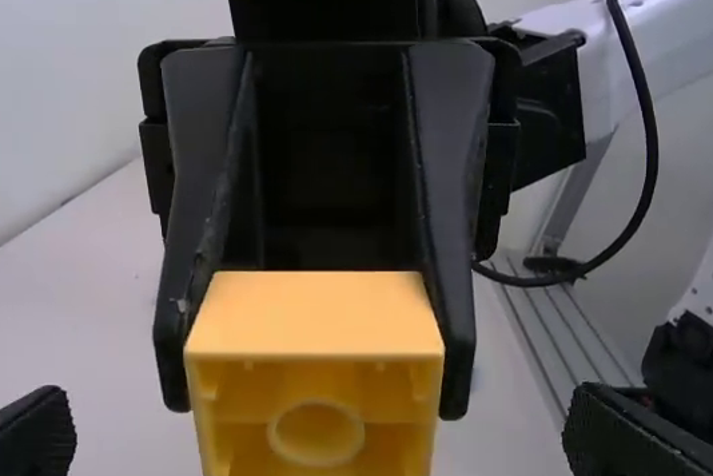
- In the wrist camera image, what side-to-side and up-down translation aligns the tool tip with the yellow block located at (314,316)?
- left by 0.2 centimetres, then up by 3.3 centimetres
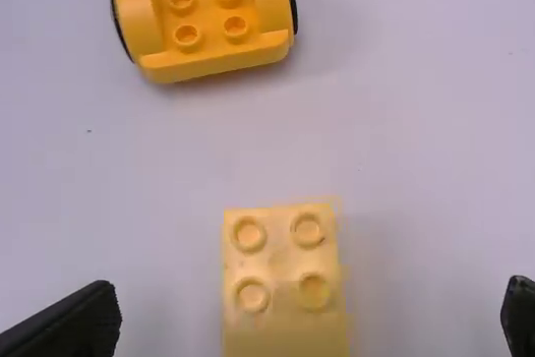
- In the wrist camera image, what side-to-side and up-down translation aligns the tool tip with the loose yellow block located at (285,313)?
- left by 0.6 centimetres, then down by 0.8 centimetres
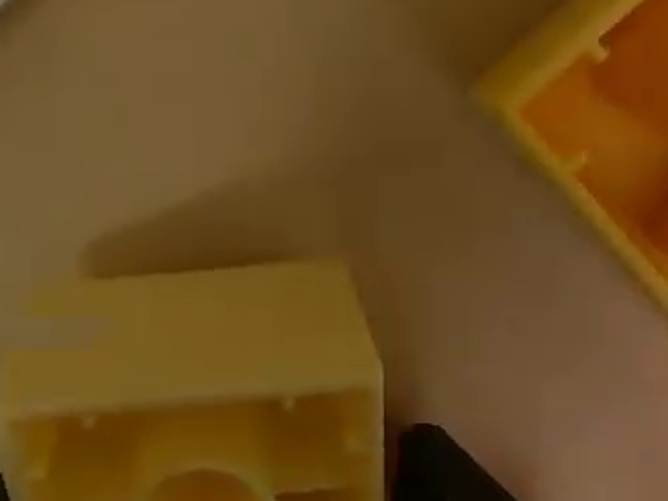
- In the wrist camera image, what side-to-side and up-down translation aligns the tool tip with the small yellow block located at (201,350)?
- left by 0.3 centimetres, then up by 2.9 centimetres
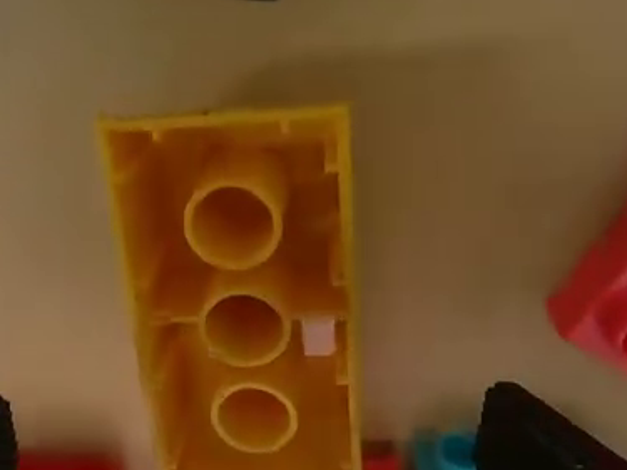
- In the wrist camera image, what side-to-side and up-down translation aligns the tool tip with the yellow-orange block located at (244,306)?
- right by 0.1 centimetres, then up by 1.2 centimetres
